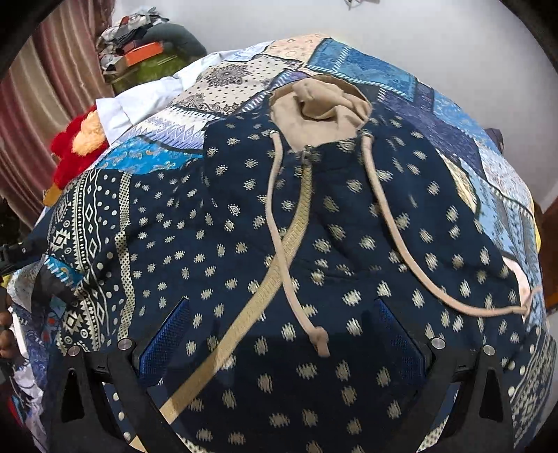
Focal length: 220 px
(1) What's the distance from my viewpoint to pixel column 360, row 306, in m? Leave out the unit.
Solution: 0.134
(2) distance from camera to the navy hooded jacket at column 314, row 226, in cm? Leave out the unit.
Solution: 16.0
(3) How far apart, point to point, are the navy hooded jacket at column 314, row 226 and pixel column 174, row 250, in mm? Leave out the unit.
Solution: 147
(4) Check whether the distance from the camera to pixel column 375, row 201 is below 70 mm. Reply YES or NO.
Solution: NO
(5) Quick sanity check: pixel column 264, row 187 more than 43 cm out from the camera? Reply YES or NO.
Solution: NO
